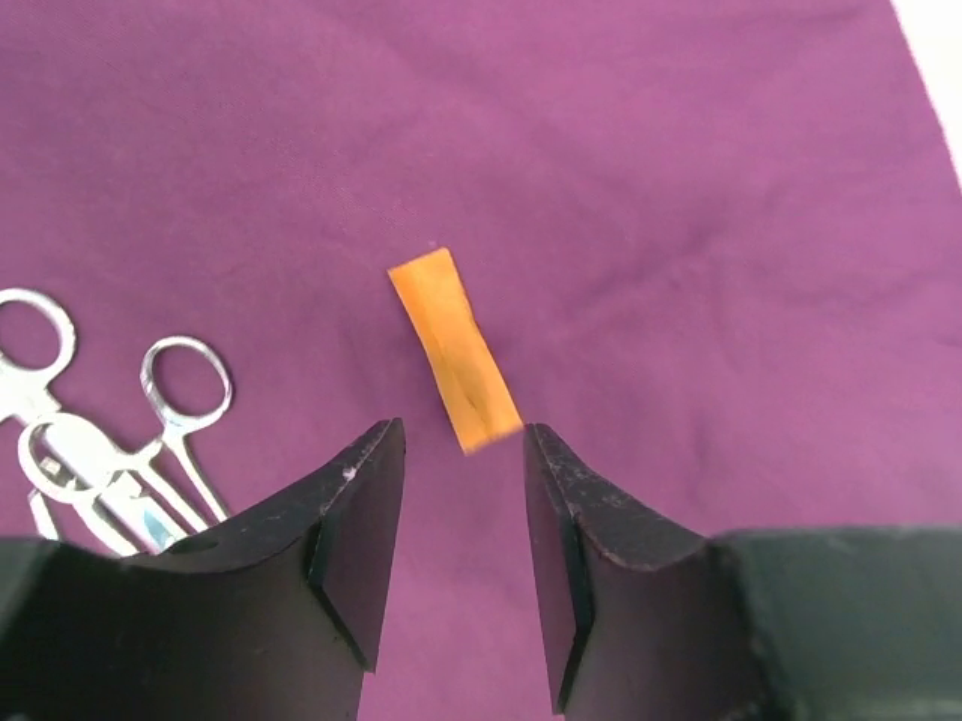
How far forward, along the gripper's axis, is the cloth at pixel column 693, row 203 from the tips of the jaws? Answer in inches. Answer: 2.7 inches more.
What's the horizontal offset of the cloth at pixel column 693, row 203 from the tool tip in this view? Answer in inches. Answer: 2.7 inches to the right, roughly.
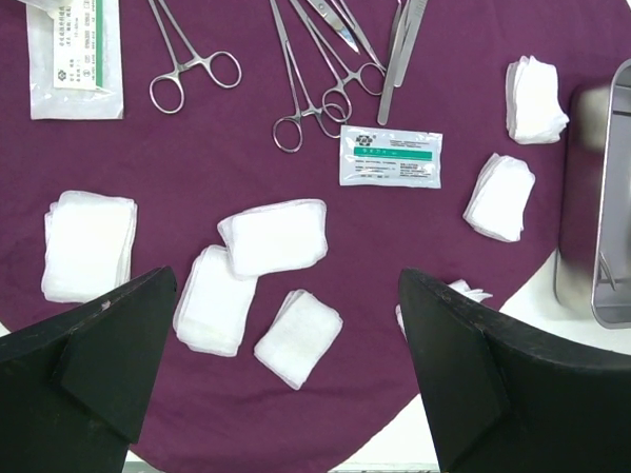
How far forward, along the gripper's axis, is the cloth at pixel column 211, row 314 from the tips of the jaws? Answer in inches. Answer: 2.5 inches more.
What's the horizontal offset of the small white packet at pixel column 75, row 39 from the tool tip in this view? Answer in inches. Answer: 5.9 inches to the left, roughly.
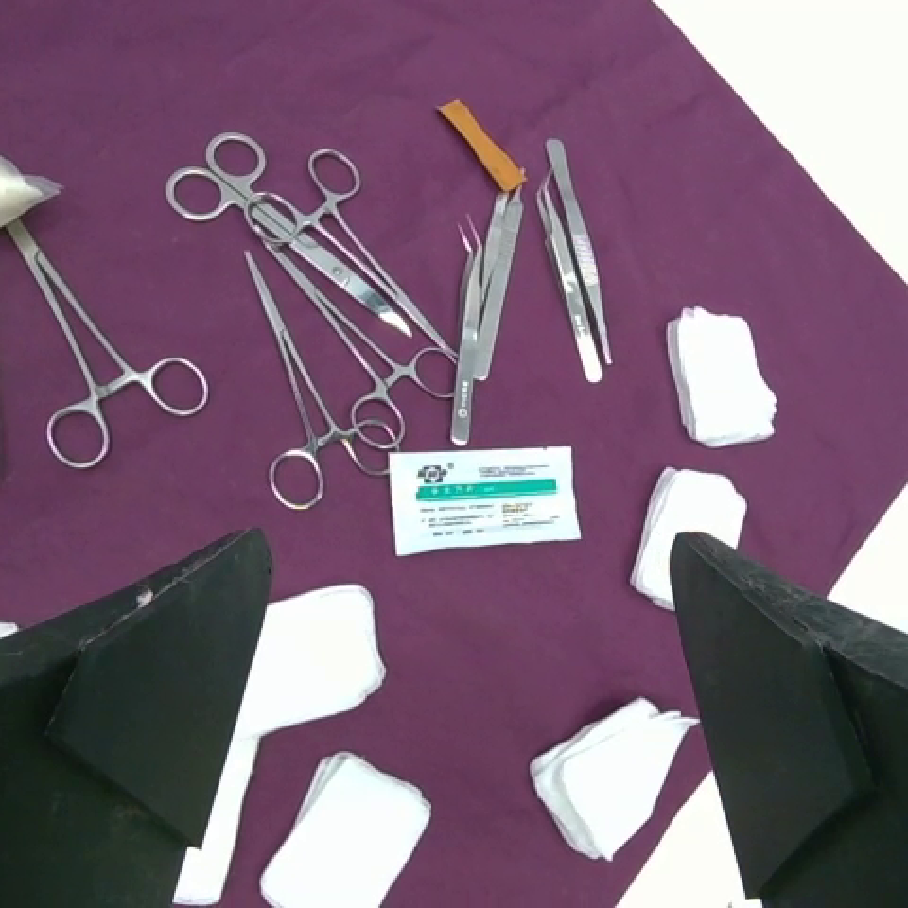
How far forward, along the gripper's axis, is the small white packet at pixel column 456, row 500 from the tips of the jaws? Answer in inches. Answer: 5.2 inches more.
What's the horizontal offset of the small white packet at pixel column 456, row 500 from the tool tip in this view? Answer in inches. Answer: 0.5 inches to the left, roughly.
